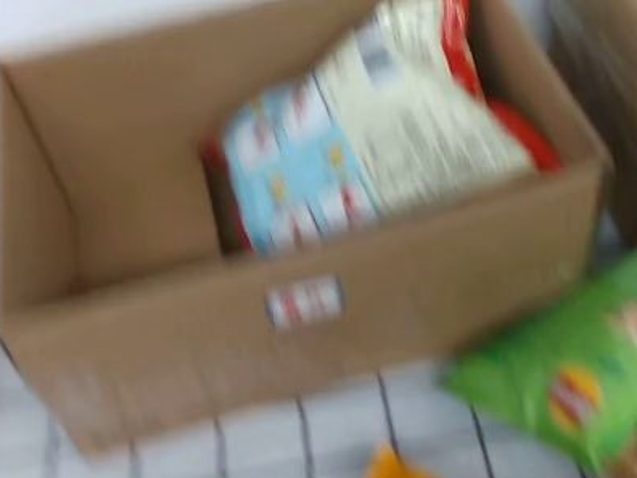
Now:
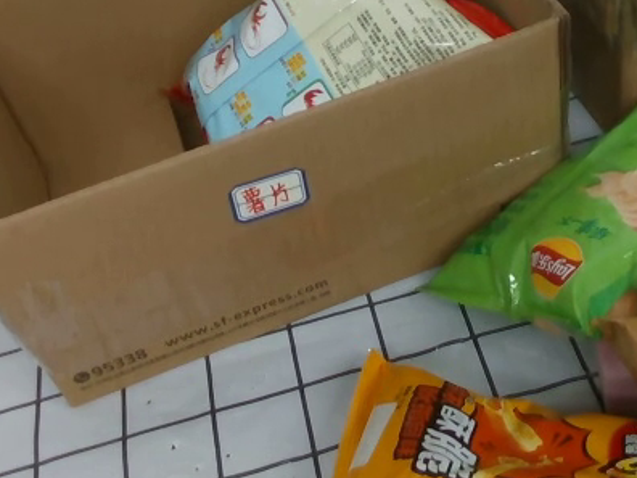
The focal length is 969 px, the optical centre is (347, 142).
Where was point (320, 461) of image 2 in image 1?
out of view
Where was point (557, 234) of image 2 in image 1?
[578, 366]
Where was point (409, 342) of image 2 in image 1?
[418, 439]
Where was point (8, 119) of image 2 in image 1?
[46, 166]
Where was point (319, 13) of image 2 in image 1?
[362, 108]
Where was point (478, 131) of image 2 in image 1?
[510, 254]
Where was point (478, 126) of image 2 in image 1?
[510, 250]
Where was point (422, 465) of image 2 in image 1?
out of view
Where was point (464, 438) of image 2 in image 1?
out of view
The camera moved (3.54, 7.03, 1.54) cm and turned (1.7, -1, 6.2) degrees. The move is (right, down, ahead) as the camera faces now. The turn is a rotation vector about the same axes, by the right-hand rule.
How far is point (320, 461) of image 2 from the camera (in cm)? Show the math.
Same point in image 1: out of view, so can't triangulate
Estimated depth ≈ 49.7 cm
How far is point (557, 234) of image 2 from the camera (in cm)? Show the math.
Same point in image 1: (578, 366)
Lens distortion: small
With the camera's turn undone = (578, 366) rotated by (-1.7, 1, -6.2) degrees = (622, 370)
Disparity in y = 370 - 234 = 136 px
Pixels from centre = 370 - 142 = 228 px
Depth = (focal length · move down - pixels from centre · move ahead) / disparity = (969 · 7.03 - 228 · 1.54) / 136 = (6812.07 - 351.12) / 136 = 6460.95 / 136 = 47.5 cm
